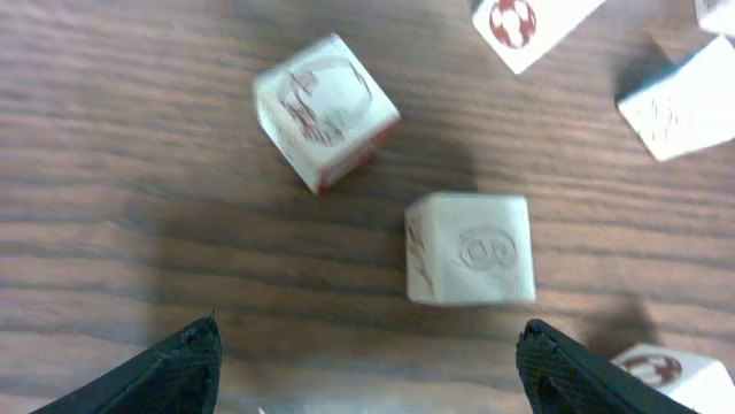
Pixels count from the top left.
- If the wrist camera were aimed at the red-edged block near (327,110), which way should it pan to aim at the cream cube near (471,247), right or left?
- Right
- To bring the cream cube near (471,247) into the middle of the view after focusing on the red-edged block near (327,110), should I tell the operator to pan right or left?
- Right
